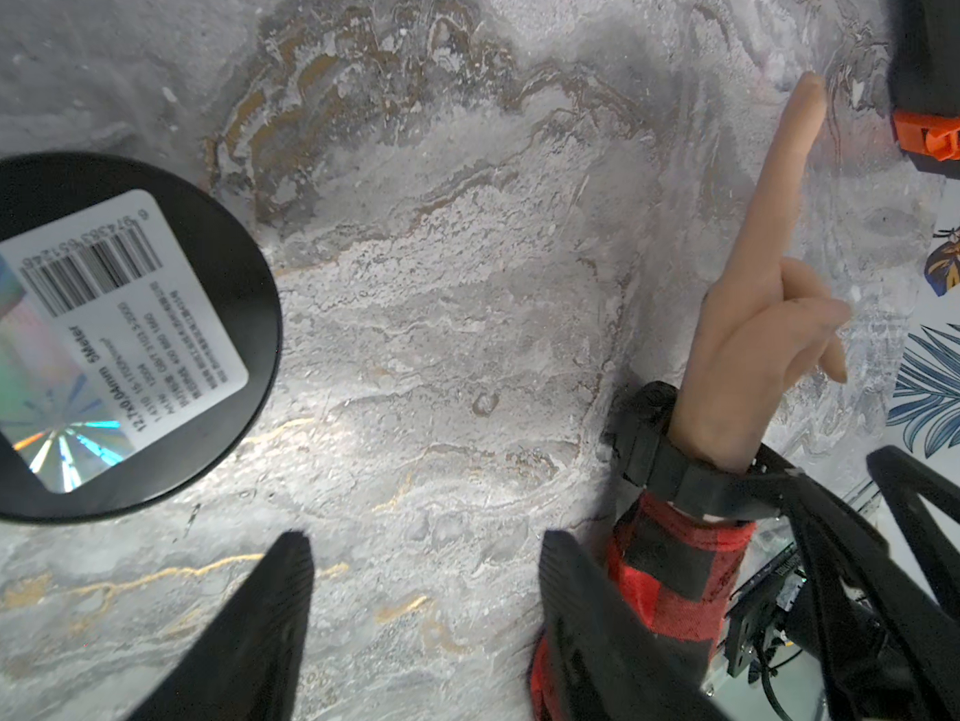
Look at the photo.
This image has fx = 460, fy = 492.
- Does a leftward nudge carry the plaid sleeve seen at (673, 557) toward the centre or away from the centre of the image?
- toward the centre
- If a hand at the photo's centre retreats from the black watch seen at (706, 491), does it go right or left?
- left
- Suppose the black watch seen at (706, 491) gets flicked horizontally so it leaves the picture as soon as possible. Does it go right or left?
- right
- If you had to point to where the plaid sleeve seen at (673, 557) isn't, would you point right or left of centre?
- left
